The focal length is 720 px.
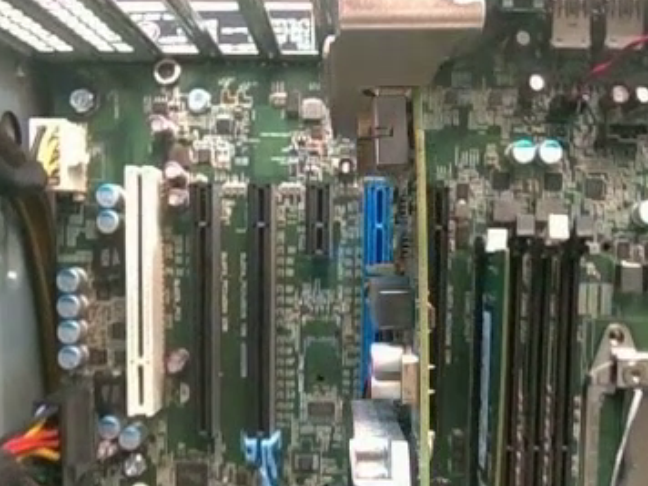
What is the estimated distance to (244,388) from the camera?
0.848 ft

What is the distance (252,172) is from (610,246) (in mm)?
131

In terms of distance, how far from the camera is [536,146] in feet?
0.823

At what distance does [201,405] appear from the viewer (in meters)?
0.255

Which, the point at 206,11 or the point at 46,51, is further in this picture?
the point at 46,51

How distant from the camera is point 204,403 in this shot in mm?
256

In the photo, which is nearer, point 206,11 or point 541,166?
point 206,11

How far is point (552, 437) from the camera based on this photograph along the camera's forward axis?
253 millimetres

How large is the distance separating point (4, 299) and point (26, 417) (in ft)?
0.145

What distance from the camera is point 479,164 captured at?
25.7cm

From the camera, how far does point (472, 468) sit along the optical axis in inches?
10.08

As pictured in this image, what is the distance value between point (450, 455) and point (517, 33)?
152mm

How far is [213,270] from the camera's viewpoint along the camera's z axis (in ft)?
0.840

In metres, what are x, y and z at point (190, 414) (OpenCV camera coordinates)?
(-0.049, 0.063, 0.260)

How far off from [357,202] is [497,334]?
0.068 metres

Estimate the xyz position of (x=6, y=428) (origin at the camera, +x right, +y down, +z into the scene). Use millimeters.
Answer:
(-106, 62, 238)
